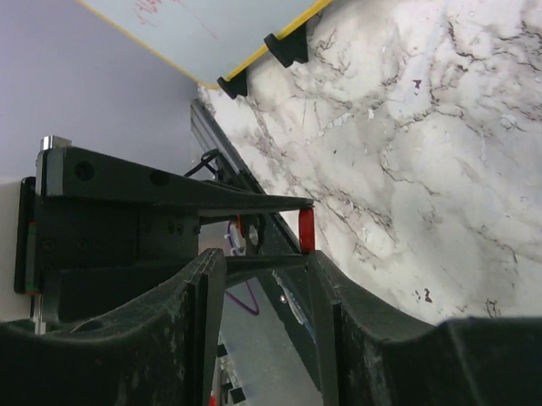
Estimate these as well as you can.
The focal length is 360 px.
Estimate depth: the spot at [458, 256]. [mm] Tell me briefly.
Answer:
The depth of the spot at [458, 256] is 207 mm.
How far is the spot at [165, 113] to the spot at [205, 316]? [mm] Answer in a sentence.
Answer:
The vector from the spot at [165, 113] to the spot at [205, 316] has a length of 698 mm.
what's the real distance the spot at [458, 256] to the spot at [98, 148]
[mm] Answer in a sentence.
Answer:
The segment joining the spot at [458, 256] and the spot at [98, 148] has a length of 708 mm.
